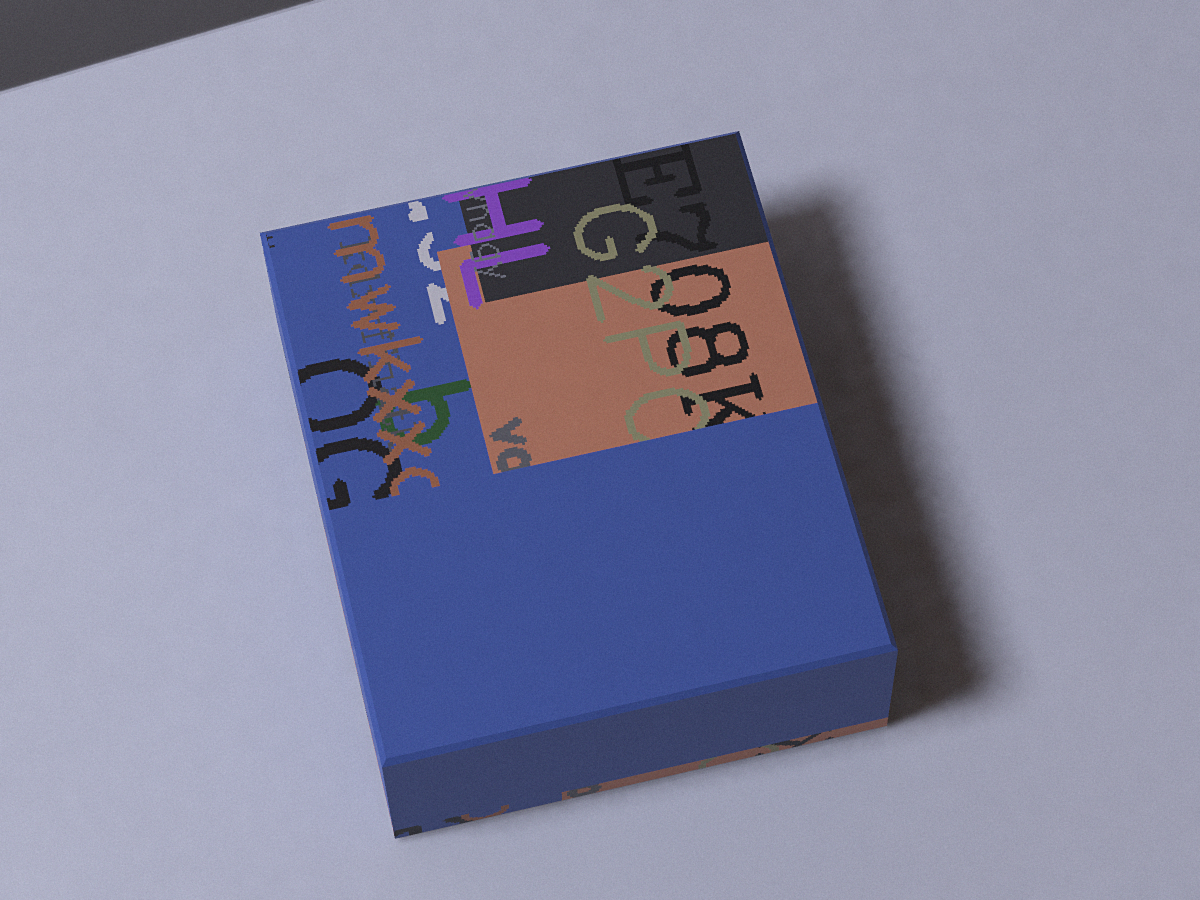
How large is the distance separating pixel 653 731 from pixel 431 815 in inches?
1.33

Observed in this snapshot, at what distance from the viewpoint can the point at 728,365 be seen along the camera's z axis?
0.50 metres

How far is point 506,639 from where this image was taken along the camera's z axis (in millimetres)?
478

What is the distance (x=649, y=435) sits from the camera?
1.615 feet

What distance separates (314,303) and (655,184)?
0.171ft

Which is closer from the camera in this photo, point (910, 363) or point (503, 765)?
point (503, 765)

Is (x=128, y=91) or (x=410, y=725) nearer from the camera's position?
(x=410, y=725)

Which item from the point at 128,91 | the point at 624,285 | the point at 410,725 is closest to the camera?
the point at 410,725

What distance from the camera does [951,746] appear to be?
0.50 m

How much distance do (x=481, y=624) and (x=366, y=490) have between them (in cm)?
2.6

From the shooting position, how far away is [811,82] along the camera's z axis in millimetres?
552

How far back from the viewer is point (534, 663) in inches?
18.77

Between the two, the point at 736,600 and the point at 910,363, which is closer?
the point at 736,600

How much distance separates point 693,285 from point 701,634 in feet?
0.18

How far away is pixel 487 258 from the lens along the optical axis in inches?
19.91

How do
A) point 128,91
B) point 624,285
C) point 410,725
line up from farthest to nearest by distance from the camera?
point 128,91 → point 624,285 → point 410,725

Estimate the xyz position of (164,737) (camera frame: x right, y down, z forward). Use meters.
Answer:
(-0.062, 0.041, 0.503)

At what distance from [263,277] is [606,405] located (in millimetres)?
70

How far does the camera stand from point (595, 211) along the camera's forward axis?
0.51 m

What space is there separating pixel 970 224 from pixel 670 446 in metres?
0.07

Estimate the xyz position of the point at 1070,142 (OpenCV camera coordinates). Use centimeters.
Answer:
(7.3, -4.7, 54.6)

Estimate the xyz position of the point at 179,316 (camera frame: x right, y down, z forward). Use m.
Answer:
(-0.063, -0.020, 0.534)

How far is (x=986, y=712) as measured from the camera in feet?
1.65
